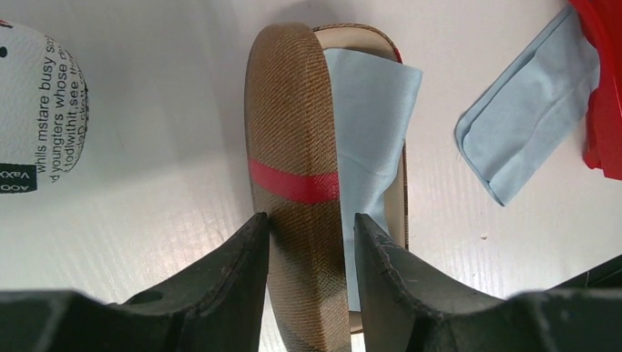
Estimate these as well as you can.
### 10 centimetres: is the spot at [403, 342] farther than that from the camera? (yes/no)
no

